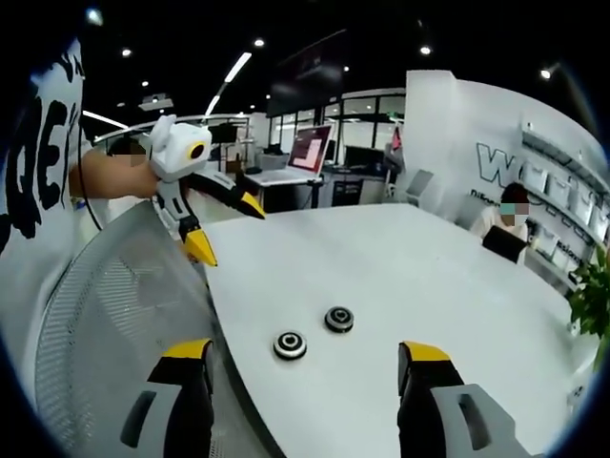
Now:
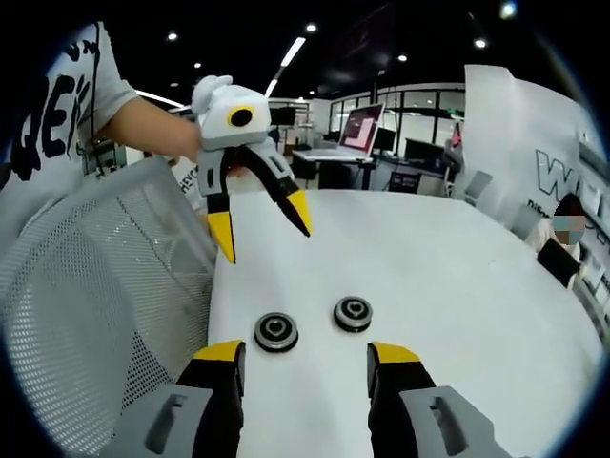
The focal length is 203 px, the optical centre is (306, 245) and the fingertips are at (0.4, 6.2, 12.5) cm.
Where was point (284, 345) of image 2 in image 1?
[298, 353]
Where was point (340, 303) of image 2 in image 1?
[329, 313]
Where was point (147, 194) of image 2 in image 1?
[144, 240]
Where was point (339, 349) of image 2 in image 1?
[336, 347]
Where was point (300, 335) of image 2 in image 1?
[307, 343]
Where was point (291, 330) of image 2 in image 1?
[301, 341]
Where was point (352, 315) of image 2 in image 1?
[339, 320]
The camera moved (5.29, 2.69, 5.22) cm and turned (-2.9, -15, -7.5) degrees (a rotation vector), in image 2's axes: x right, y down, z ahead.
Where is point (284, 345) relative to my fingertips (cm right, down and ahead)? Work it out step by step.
Same point in image 1: (298, 353)
Lens distortion: small
Without the rotation = (298, 353) rotated by (2.9, 15, 7.5) degrees = (338, 343)
Parallax in x = 338 - 284 = 54 px
Pixels from centre = 338 - 306 = 32 px
Depth = (focal length * move right - pixels from centre * move ahead) / parallax = (203 * 5.29 - 32 * 5.22) / 54 = (1073.87 - 167.04) / 54 = 906.83 / 54 = 16.8 cm
Right of the camera: about -2.0 cm
Down from the camera: about 9.1 cm
Offset = (right, down, depth) - fingertips = (-2.0, 9.1, 16.8) - (0.4, 6.2, 12.5) = (-2.4, 2.9, 4.3) cm
Between the fingers? no
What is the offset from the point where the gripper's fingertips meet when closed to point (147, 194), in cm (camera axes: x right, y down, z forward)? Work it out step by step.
Same point in image 1: (144, 240)
Lens distortion: too large to triangulate
Estimated depth: about 19.1 cm
Right of the camera: about -20.1 cm
Down from the camera: about -6.4 cm
Offset = (right, down, depth) - fingertips = (-20.1, -6.4, 19.1) - (0.4, 6.2, 12.5) = (-20.5, -12.6, 6.6) cm
Between the fingers? no
